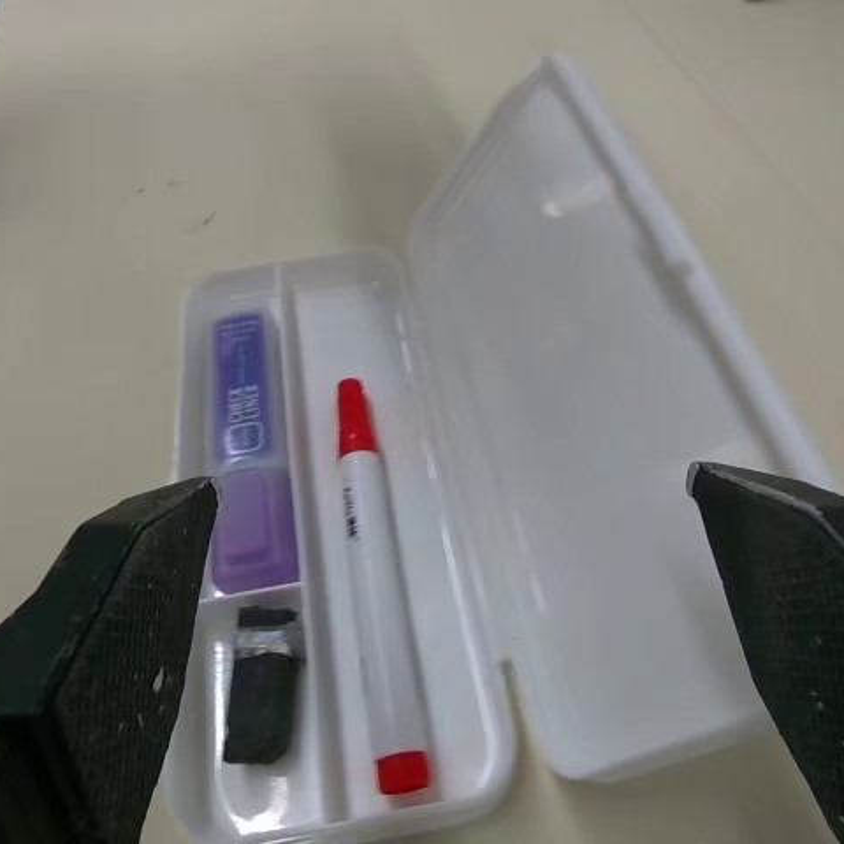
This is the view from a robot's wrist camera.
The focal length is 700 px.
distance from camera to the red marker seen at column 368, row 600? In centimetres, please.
20.0 centimetres.
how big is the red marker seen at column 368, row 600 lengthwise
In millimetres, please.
129 millimetres.
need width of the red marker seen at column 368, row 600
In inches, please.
0.5 inches.
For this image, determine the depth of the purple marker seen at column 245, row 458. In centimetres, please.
22.2 centimetres.
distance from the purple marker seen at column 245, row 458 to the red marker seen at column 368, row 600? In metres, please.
0.061 metres.
